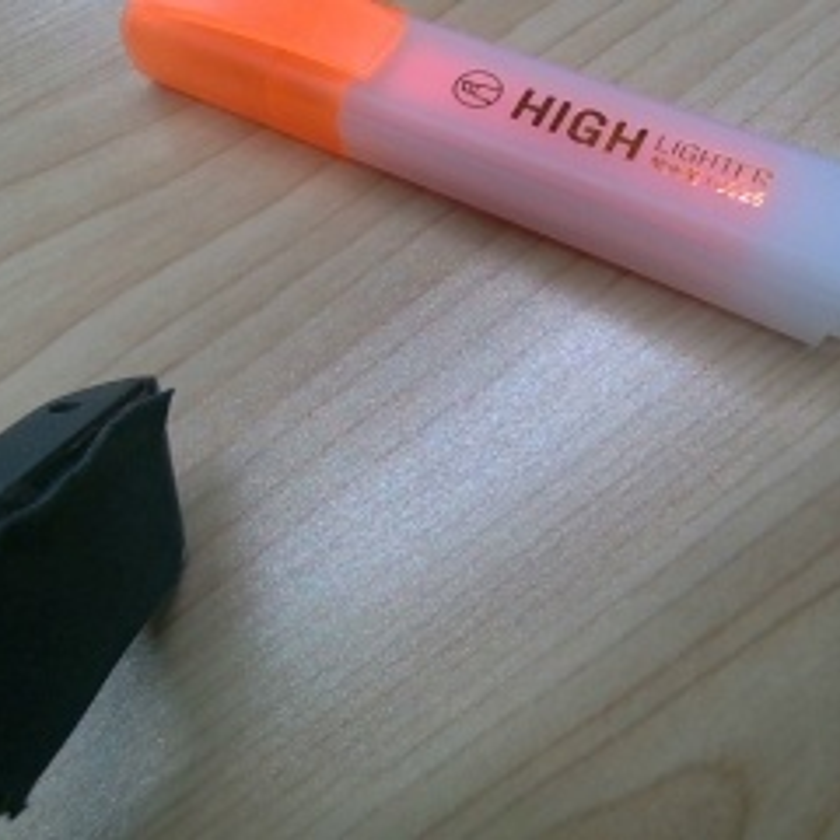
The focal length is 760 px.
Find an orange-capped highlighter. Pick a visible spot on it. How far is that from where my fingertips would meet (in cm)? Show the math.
Where the fingertips would meet: at (566, 463), depth: about 11.2 cm
Orange-capped highlighter: at (526, 159), depth: about 10.4 cm
Forward = object depth - fingertip depth = 10.4 - 11.2 = -0.8 cm
Right of the fingertips: about -0.6 cm
Down from the fingertips: about -4.2 cm
Straight-line distance = sqrt(forward^2 + right^2 + down^2) = sqrt((-0.8)^2 + (-0.6)^2 + (-4.2)^2) = 4.3 cm
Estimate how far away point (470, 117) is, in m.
0.10
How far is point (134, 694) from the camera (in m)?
0.09
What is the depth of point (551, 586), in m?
0.09
